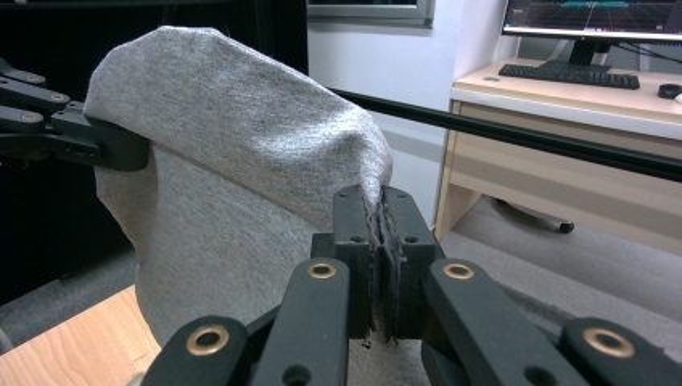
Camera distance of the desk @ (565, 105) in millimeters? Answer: 1055
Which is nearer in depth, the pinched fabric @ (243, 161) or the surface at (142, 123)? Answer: pinched fabric @ (243, 161)
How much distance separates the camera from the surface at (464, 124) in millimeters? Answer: 946
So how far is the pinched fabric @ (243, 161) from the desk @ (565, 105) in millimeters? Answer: 1189
